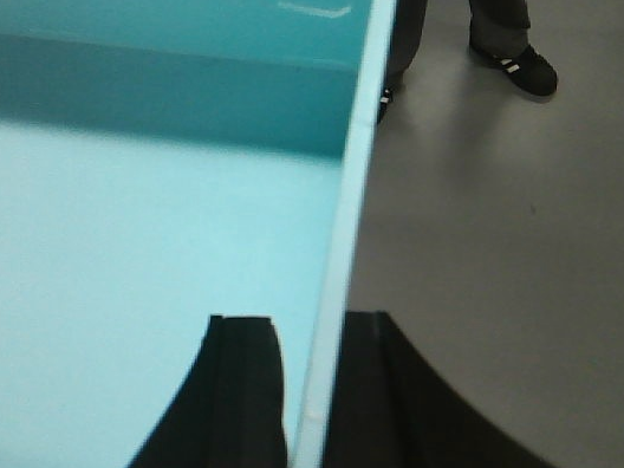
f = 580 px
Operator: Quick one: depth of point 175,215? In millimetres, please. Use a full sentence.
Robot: In camera coordinates, point 175,215 has a depth of 210 mm.
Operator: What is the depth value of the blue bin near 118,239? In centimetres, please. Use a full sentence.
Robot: The range from the camera to the blue bin near 118,239 is 20.9 cm.
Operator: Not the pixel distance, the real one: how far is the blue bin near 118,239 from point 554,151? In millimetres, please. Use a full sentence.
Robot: Measured point to point, the blue bin near 118,239 and point 554,151 are 1481 mm apart.
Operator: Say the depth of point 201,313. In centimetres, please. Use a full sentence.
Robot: Point 201,313 is at a depth of 21.4 cm.
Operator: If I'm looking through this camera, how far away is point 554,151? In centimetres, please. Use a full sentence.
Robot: Point 554,151 sits 150.5 cm from the camera.
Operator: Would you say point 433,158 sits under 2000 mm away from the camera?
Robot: Yes
